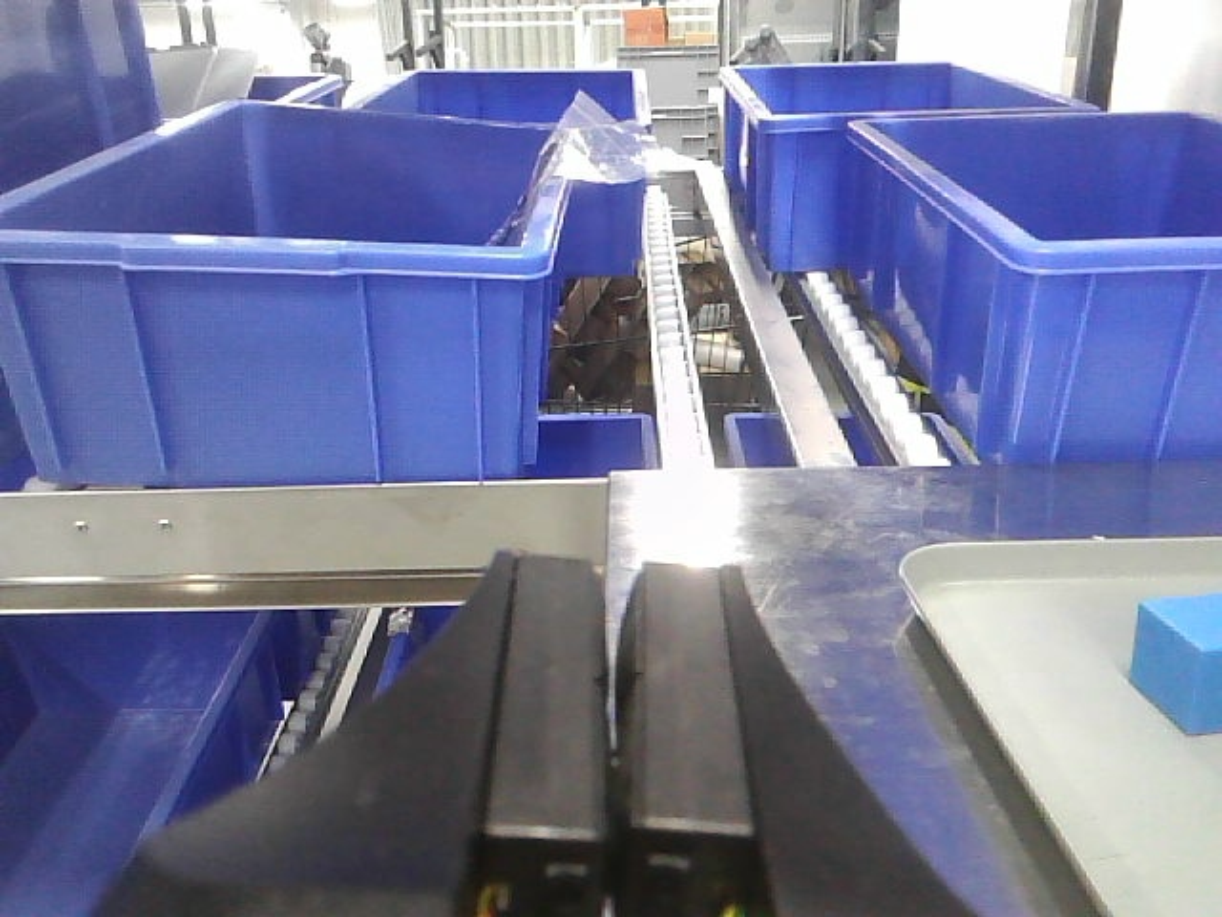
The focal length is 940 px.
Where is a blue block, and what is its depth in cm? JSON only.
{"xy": [1177, 648], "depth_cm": 33.5}
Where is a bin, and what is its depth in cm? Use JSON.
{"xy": [1041, 272], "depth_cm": 53.1}
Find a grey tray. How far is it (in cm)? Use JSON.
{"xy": [1033, 619], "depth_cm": 40.8}
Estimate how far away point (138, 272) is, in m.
0.515
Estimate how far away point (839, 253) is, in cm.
99.8
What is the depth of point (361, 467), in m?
0.584
